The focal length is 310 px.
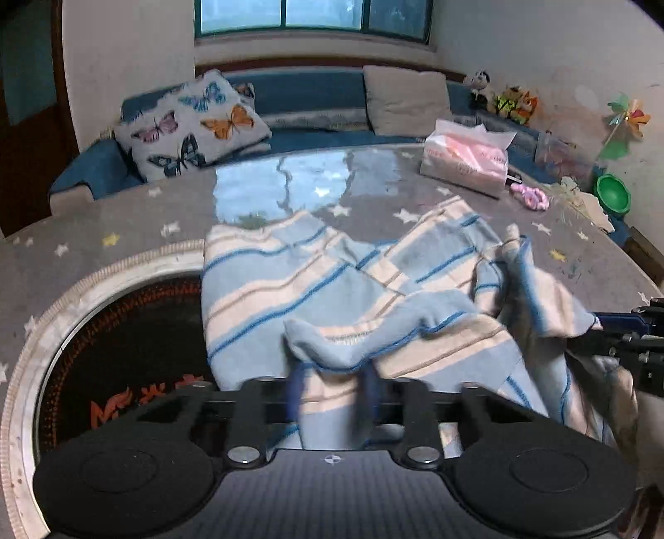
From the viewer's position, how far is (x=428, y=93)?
1569mm

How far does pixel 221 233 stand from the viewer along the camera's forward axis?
23.6 centimetres

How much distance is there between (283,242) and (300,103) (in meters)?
1.585

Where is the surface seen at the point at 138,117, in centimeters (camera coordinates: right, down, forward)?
(-88.9, -79.0, 102.9)

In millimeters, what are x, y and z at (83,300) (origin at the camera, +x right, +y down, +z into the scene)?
(-223, 8, 209)

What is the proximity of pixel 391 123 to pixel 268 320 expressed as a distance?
177.3 centimetres

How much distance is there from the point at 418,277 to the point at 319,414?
0.133 meters

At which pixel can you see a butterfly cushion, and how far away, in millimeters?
[190,124], 1081 millimeters

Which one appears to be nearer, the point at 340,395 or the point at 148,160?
the point at 340,395

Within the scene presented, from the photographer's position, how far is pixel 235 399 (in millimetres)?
87

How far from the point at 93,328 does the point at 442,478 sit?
258mm

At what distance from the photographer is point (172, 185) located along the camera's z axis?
360 millimetres

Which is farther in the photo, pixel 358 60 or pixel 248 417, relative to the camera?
pixel 358 60

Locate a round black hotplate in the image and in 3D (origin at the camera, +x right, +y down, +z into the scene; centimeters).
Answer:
[124,348], at (-15.2, 4.1, 18.4)

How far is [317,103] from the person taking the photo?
59.76 inches

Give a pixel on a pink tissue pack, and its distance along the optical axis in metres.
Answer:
(464, 166), 0.363 metres

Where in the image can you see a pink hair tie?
(529, 196)

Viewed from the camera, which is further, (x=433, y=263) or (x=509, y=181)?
(x=509, y=181)

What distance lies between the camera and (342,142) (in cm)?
144.4

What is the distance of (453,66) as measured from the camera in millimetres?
1991

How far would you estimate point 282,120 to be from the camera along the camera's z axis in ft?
4.945

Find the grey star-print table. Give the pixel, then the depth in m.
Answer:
(124, 224), 0.292 m
